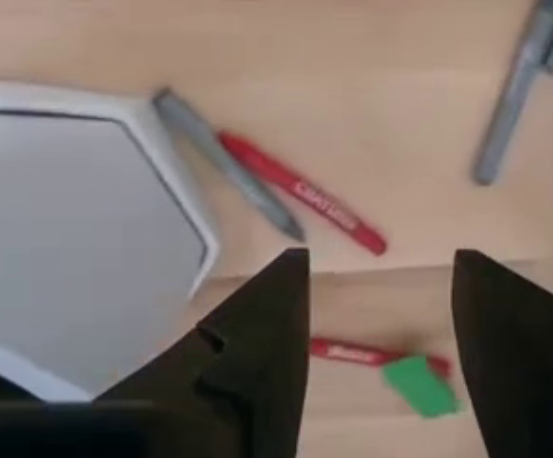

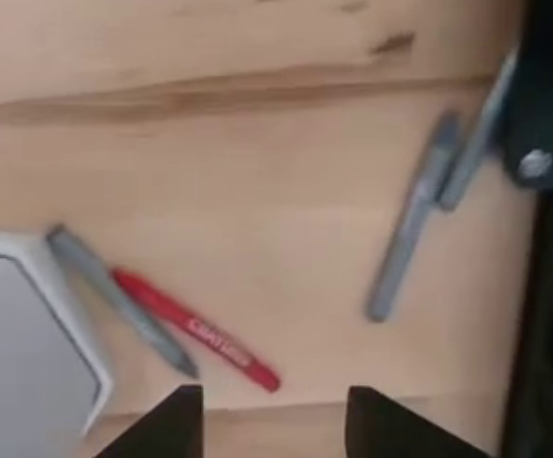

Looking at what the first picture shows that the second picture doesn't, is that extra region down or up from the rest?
down
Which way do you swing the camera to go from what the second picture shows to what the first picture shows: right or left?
left
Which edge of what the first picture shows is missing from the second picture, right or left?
left
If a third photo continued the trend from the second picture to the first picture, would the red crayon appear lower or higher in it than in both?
higher
